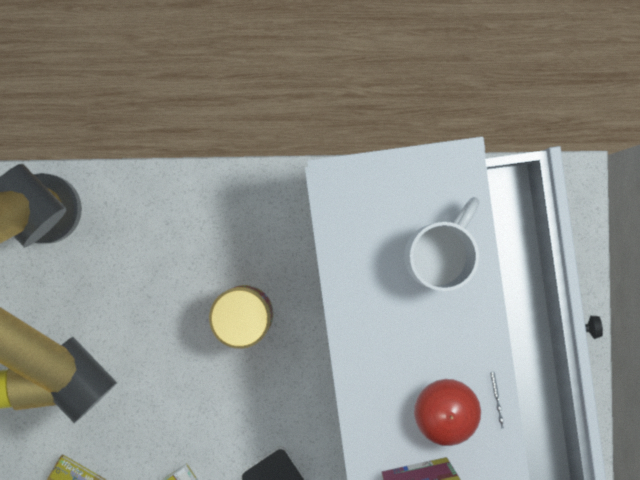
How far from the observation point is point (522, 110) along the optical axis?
252.6 cm

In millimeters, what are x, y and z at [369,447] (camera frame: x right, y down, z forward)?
(53, 223, 1327)

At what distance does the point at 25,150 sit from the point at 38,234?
1108mm

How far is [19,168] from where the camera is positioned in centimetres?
144.7

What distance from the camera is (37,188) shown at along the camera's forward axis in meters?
1.446

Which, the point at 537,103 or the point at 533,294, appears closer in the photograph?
the point at 533,294

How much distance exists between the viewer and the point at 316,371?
62.72 inches

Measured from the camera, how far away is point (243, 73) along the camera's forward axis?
99.46 inches

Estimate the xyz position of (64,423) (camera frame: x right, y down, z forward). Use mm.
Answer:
(-330, 237, 1592)

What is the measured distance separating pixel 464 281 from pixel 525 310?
0.772ft

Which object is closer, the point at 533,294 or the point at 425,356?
the point at 425,356

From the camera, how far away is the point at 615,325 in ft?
5.842

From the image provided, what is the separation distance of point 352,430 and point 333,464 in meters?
0.278

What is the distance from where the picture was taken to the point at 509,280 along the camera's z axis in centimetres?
145.2

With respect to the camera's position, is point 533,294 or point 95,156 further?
point 95,156

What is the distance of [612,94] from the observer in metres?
2.526

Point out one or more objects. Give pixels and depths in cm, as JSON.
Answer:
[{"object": "mug", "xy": [444, 252], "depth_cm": 132.5}]

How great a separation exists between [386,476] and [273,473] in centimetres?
32.4
